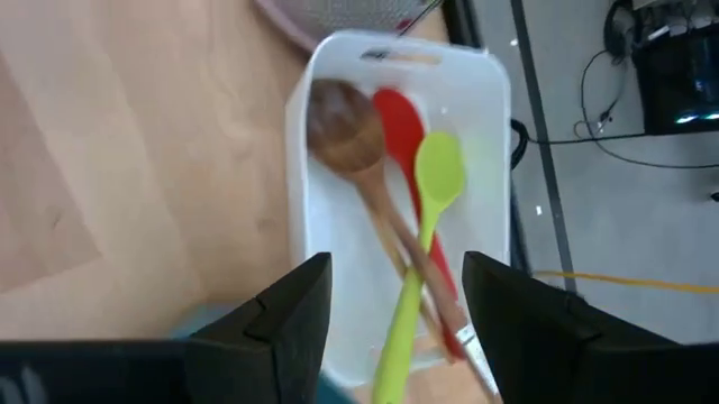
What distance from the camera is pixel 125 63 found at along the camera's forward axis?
0.705 ft

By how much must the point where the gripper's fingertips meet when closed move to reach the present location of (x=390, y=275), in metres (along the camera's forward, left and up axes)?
(0.189, -0.011, -0.040)

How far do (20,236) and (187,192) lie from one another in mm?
87

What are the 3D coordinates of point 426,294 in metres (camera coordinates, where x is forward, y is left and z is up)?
(0.227, -0.039, -0.056)

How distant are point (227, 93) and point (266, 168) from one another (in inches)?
2.19

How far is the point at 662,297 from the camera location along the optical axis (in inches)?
81.73

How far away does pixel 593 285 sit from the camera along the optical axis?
5.888ft

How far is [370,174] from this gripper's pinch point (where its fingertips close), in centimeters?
13.5

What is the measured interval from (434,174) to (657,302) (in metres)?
2.500

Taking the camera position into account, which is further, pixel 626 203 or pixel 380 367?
pixel 626 203

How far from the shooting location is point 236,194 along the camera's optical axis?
24.7cm

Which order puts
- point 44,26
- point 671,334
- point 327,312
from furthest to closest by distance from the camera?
point 671,334 > point 44,26 > point 327,312

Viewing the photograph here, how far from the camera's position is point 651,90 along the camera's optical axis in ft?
6.010

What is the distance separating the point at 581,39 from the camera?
165.4 cm

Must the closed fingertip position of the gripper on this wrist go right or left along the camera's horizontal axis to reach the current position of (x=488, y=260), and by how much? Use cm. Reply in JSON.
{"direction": "right", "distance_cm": 2.3}

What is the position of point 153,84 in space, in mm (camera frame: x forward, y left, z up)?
(222, 130, 74)

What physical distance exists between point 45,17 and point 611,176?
2.146 m

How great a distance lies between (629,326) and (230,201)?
23.0 cm

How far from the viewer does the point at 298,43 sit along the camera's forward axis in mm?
241

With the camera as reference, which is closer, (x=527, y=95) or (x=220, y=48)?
(x=220, y=48)

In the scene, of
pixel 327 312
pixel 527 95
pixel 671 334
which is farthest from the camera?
pixel 671 334

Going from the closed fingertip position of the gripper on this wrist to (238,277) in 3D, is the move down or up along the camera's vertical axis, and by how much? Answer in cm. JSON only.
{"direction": "down", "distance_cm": 3.2}

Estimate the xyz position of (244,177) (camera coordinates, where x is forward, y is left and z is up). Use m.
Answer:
(0.249, 0.082, 0.018)

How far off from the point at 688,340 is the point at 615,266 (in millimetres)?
942

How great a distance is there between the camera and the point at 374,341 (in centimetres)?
24.5

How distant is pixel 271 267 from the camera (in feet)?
0.853
